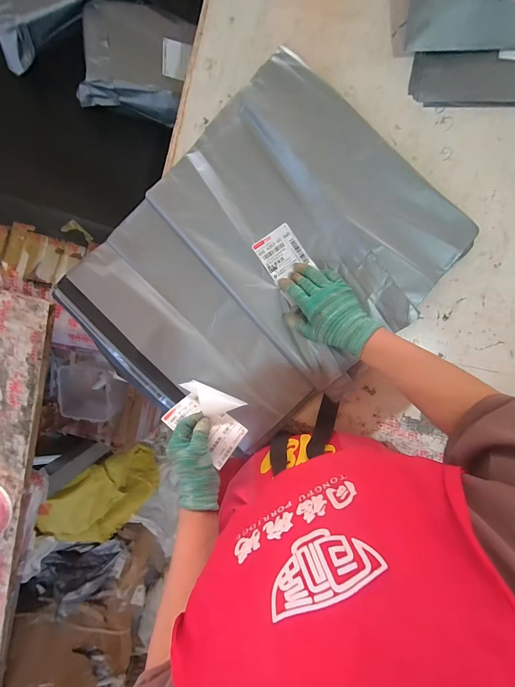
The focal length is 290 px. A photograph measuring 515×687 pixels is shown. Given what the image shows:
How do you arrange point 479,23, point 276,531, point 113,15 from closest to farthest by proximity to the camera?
point 276,531 → point 479,23 → point 113,15

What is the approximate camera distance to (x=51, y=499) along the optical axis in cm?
84.8

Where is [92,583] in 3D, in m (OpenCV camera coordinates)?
(-0.649, 0.945, 1.128)

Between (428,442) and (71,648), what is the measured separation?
1682mm

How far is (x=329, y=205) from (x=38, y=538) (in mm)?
1226

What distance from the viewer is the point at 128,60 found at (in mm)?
680

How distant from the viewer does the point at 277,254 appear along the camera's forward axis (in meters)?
0.51

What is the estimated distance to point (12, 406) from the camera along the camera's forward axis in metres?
0.60

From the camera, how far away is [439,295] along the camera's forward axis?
53.0 centimetres

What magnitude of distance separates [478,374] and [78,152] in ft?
3.30

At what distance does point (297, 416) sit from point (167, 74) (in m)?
0.85

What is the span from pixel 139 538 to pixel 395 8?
1761 millimetres

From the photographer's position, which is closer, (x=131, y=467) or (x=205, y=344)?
(x=205, y=344)

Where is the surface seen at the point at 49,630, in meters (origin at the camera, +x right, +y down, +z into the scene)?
(-0.870, 1.201, 1.197)

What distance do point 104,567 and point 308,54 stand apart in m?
1.72

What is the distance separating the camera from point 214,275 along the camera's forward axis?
522 mm

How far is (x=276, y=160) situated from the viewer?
1.599 feet

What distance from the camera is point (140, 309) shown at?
0.54m

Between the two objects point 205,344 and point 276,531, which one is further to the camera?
point 205,344

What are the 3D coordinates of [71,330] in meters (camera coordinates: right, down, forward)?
(-0.438, -0.032, 0.675)

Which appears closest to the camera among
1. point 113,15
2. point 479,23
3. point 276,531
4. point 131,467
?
point 276,531

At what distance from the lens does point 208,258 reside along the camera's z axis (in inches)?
20.42

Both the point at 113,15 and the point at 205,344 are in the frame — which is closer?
the point at 205,344
